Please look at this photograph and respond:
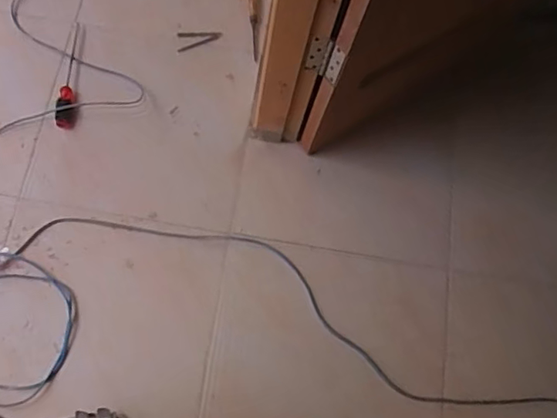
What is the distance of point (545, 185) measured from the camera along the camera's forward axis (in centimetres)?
129.0

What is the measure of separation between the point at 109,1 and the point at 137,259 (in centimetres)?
67.7

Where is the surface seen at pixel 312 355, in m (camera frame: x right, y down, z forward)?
(0.069, 0.308, 1.166)

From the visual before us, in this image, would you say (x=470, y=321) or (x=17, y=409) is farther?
(x=470, y=321)

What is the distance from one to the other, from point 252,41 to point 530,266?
2.650 feet

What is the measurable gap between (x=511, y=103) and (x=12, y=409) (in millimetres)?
1242

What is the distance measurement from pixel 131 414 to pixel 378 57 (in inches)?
33.78

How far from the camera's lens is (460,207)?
125.7cm

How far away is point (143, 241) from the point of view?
3.916ft

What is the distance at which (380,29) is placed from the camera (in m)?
1.008

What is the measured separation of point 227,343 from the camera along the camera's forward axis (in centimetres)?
116.3

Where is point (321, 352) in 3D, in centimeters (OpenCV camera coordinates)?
(8.7, 30.1, 116.9)

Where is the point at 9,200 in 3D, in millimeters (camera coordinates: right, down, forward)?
(-597, -18, 1184)

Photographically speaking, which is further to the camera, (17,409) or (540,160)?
(540,160)

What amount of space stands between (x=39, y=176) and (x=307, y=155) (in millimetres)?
605

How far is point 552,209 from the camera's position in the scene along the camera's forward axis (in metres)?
1.280

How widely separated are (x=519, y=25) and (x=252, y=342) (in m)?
0.925

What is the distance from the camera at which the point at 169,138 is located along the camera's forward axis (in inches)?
50.36

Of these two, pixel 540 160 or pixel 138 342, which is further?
pixel 540 160

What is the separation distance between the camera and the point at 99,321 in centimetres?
113.6

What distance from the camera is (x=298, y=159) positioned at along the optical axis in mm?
1262
